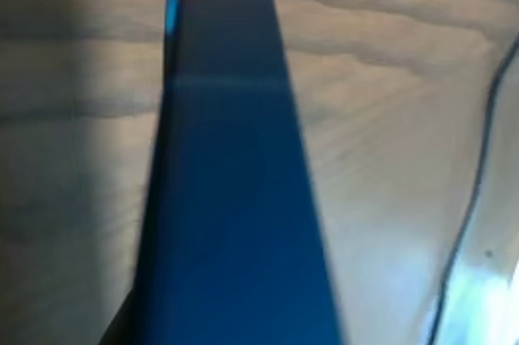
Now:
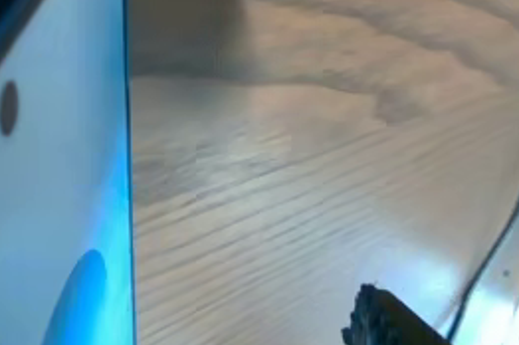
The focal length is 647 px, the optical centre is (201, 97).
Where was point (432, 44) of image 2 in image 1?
[323, 49]
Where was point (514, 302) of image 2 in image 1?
[506, 280]
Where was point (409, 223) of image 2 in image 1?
[351, 219]
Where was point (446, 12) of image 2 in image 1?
[330, 18]
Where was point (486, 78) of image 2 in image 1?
[399, 71]
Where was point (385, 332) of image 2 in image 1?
on the gripper
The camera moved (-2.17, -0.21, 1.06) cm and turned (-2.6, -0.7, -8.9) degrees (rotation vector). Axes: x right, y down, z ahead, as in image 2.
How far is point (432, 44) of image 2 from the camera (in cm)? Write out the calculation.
In image 1: (323, 49)
Lens distortion: small
With the camera's turn undone = (323, 49) rotated by (2.6, 0.7, 8.9) degrees = (340, 40)
Parallax in x = 340 − 432 = -92 px
Pixels from centre = 340 − 201 = 139 px
Depth = (focal length × move right − pixels from centre × move ahead) ÷ parallax = (647 × (-2.17) − 139 × 1.06) ÷ (-92) = (-1403.99 − 147.34) ÷ (-92) = -1551.33 ÷ (-92) = 16.9 cm
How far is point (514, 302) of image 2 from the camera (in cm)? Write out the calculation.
In image 1: (506, 280)
Lens distortion: small
With the camera's turn undone = (506, 280) rotated by (2.6, 0.7, 8.9) degrees = (482, 295)
Parallax in x = 482 − 514 = -32 px
Pixels from centre = 482 − 201 = 281 px
Depth = (focal length × move right − pixels from centre × move ahead) ÷ parallax = (647 × (-2.17) − 281 × 1.06) ÷ (-32) = (-1403.99 − 297.86) ÷ (-32) = -1701.85 ÷ (-32) = 53.2 cm
